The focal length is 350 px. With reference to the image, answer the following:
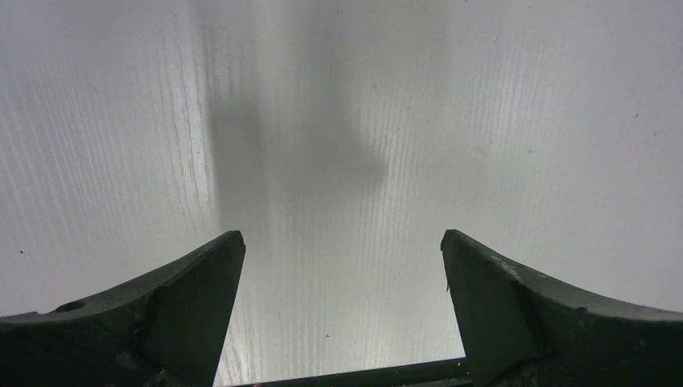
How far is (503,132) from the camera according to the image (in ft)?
0.639

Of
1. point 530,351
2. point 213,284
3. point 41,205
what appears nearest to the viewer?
point 530,351

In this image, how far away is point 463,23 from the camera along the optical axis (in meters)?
0.171

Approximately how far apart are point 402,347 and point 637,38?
0.230m

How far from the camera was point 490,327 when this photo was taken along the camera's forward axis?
9.9 centimetres

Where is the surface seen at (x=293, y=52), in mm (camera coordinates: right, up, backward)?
(-25, 66, -161)

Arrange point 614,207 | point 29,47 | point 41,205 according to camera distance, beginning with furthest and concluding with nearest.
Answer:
point 614,207
point 41,205
point 29,47

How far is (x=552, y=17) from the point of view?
178 mm

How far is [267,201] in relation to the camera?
0.602 ft

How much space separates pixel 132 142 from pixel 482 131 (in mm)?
179

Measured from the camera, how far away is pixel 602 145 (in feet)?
0.686

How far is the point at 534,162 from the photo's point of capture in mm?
205

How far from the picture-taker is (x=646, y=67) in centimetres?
19.6

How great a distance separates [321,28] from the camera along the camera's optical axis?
16.0cm

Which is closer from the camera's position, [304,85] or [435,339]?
[304,85]

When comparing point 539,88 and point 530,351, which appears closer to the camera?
point 530,351

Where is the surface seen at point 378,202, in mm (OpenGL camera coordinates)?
(18, -5, -195)

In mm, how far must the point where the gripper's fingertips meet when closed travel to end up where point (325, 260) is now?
57

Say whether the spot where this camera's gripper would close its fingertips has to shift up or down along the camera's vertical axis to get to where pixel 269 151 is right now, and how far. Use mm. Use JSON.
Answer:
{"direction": "up", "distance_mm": 40}

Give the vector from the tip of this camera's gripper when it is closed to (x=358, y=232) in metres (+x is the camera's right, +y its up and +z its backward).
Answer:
(0.008, -0.003, -0.050)

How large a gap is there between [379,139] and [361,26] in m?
0.055

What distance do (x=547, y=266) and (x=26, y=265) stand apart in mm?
302

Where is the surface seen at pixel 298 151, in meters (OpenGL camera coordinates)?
(-0.025, 0.022, -0.177)

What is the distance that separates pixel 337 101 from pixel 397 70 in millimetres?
34

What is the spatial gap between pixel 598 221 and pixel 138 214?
0.277 m

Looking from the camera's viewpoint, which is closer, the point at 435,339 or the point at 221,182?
the point at 221,182

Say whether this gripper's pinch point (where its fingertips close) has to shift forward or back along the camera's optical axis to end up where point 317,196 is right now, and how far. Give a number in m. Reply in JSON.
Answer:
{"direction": "forward", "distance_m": 0.038}
